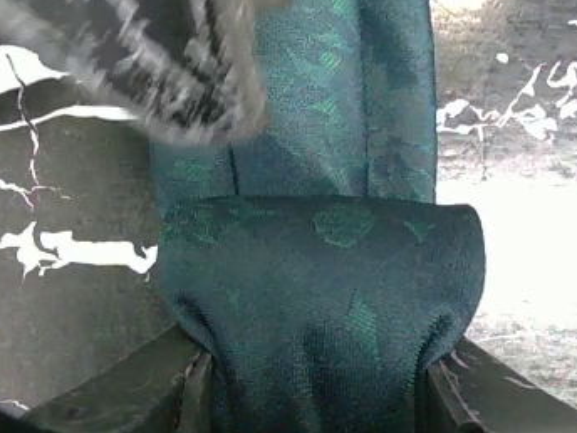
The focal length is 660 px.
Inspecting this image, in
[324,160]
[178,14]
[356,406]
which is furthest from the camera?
[324,160]

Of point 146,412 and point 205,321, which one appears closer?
point 146,412

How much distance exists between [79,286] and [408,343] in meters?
0.10

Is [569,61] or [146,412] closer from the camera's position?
[146,412]

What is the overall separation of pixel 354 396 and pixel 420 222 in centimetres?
3.0

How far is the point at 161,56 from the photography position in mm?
75

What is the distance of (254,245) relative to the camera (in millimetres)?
107

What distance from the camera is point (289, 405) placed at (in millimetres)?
101

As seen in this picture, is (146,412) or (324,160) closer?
(146,412)

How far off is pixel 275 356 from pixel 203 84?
1.75 inches

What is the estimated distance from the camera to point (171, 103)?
0.258 feet

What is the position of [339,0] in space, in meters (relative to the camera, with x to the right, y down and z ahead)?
(0.012, -0.050, 0.150)

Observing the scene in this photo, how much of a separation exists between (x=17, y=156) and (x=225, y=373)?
0.321 feet

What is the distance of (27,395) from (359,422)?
0.322ft

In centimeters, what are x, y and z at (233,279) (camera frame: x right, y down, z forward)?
(-0.9, 1.0, 10.6)

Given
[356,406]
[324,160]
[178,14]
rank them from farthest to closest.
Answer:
1. [324,160]
2. [356,406]
3. [178,14]

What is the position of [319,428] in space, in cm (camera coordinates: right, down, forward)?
(0.5, 3.3, 10.2)

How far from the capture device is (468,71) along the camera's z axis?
0.513 feet

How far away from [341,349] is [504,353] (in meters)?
0.07

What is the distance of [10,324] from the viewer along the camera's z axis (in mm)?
165

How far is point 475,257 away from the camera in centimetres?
10.7

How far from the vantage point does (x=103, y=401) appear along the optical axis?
0.271ft

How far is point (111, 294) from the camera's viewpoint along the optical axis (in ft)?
0.53
